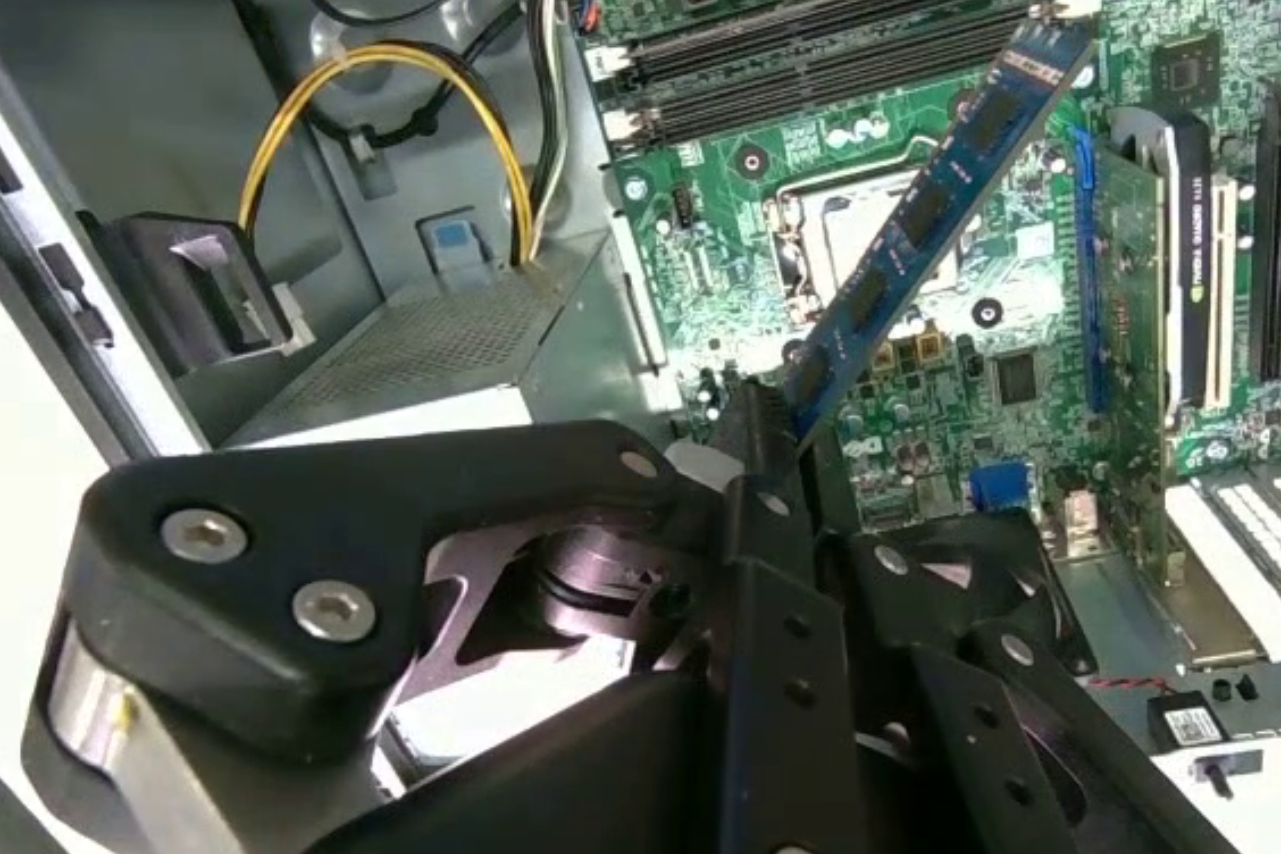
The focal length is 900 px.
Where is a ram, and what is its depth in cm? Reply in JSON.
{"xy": [952, 180], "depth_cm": 14.7}
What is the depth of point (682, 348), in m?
0.360
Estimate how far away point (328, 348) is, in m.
0.300
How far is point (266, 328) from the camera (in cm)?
21.7
